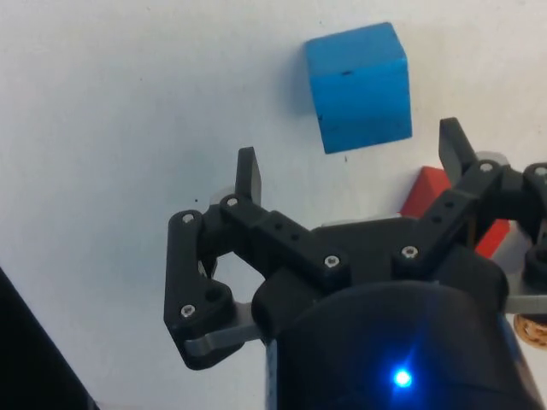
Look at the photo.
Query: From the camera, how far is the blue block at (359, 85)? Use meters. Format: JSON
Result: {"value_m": 0.271}
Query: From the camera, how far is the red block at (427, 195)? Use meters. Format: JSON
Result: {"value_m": 0.347}
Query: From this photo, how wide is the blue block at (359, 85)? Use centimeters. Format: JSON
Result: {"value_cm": 5.0}
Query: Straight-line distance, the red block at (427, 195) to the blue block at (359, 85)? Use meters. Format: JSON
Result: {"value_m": 0.110}
